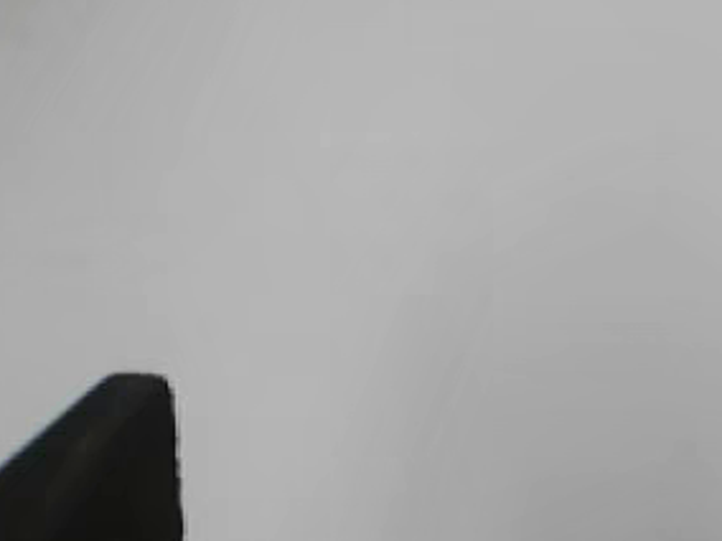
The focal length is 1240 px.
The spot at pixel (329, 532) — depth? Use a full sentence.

The z-distance from the camera to the spot at pixel (329, 532) is 33.2cm.

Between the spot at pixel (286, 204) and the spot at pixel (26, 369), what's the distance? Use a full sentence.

The spot at pixel (286, 204) and the spot at pixel (26, 369) are 8.6cm apart.

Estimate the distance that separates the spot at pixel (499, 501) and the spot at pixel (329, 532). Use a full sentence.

The straight-line distance between the spot at pixel (499, 501) and the spot at pixel (329, 532) is 4.5cm.

